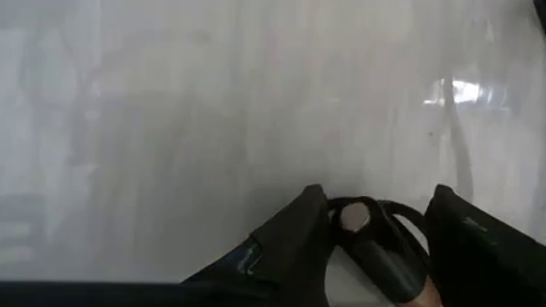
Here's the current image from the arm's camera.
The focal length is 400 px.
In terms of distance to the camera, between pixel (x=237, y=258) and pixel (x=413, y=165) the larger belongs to pixel (x=413, y=165).
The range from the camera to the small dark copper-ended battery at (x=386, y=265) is 99 millimetres.
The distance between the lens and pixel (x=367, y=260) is 99 millimetres.
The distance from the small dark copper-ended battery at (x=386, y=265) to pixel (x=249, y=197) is 39 millimetres.
